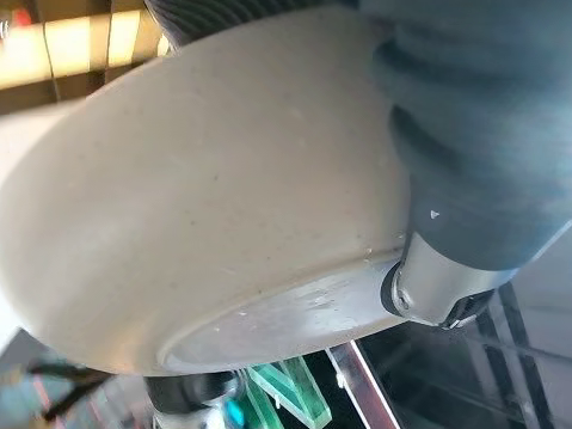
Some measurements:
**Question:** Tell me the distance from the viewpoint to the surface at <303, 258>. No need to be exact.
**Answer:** Approximately 10 cm.

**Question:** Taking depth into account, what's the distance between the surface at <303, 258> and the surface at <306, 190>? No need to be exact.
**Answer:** Approximately 2 cm.

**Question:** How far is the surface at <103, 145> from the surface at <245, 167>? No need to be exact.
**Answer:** Approximately 3 cm.

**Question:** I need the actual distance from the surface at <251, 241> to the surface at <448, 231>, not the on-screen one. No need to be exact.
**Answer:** Approximately 5 cm.

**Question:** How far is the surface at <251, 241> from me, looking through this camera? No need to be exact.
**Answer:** Approximately 10 cm.

